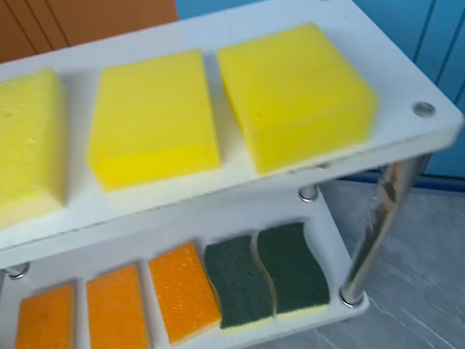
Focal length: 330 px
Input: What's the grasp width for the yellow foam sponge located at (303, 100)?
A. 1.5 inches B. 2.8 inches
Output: B. 2.8 inches
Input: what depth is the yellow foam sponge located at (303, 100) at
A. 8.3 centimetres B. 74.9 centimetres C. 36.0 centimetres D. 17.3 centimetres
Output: D. 17.3 centimetres
